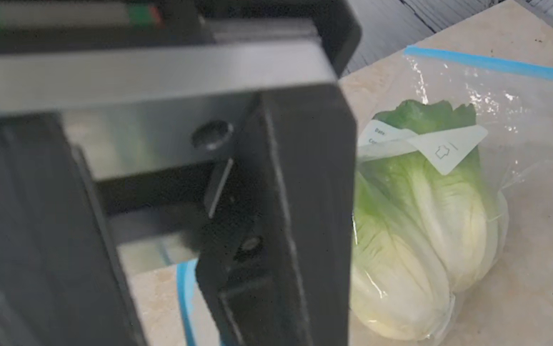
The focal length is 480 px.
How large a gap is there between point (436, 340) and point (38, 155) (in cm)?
41.0

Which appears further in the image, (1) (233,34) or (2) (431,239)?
(2) (431,239)

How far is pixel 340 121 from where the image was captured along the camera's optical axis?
8.7cm

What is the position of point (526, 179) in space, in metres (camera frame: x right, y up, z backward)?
(0.264, -0.008, -0.494)

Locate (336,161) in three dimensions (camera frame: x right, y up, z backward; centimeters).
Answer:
(1.1, 0.1, -8.6)

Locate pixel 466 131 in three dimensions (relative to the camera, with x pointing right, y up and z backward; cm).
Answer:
(15.8, 2.9, -39.5)

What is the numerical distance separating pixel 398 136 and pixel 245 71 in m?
0.38

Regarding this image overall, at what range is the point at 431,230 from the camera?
0.39 m

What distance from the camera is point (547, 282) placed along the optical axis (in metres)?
0.41

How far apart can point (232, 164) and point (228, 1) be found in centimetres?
2.6

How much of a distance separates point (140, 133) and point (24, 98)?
1.6cm

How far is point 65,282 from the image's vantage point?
0.203 ft

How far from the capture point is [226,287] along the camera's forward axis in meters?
0.11

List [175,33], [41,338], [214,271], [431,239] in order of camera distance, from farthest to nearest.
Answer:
[431,239] > [214,271] > [175,33] > [41,338]

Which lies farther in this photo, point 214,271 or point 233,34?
point 214,271

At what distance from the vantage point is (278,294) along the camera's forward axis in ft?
0.28

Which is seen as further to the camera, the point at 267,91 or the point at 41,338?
the point at 267,91

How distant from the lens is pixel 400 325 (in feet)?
1.21

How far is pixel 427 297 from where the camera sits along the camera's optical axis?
366mm

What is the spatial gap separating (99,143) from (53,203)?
15 mm

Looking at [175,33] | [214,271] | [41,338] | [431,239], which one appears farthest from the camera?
[431,239]

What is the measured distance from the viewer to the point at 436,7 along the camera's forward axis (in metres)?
0.72

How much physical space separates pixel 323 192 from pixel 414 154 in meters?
0.35
